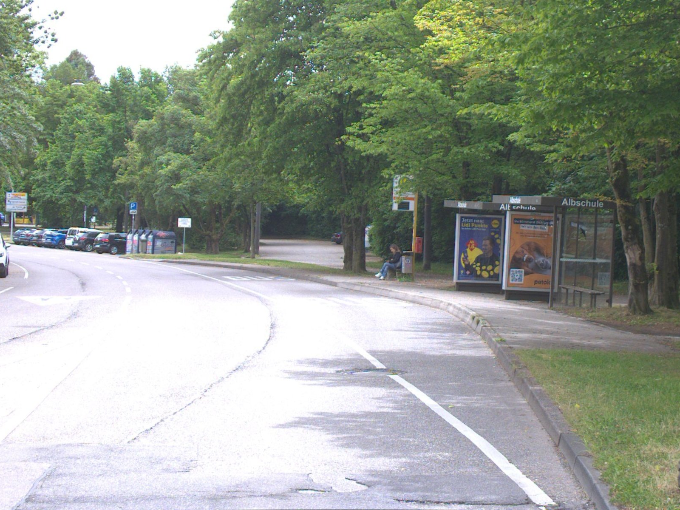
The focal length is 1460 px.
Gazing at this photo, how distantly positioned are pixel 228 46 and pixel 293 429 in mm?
47662

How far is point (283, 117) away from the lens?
56.3 m

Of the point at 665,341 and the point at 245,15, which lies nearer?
the point at 665,341

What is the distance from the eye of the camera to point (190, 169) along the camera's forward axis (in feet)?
237

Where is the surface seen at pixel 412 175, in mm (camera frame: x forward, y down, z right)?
(47456, -2575, 2378)

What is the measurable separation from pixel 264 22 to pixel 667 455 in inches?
1804

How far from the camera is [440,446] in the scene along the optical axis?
10617 mm

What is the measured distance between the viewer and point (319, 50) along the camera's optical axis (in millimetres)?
52579

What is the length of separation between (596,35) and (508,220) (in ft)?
72.8

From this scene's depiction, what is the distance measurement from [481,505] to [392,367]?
29.2 ft

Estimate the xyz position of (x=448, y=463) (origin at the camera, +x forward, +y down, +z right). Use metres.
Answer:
(9.75, 1.38, 0.72)

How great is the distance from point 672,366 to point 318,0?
125 feet

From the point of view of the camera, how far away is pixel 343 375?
16.6 metres

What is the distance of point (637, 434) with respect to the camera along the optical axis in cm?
1009

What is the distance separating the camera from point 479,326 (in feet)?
82.1

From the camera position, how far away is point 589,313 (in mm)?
29212

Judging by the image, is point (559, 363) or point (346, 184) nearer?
point (559, 363)

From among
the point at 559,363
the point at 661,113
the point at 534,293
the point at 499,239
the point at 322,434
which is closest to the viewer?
the point at 322,434

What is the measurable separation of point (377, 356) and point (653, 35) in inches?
215

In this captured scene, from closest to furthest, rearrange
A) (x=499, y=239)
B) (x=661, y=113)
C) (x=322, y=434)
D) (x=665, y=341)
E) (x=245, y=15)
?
(x=322, y=434) → (x=661, y=113) → (x=665, y=341) → (x=499, y=239) → (x=245, y=15)

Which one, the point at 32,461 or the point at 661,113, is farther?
the point at 661,113

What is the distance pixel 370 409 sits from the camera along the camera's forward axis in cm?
1298

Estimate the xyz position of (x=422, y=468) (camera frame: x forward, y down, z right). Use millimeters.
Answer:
(9616, 1399, 544)
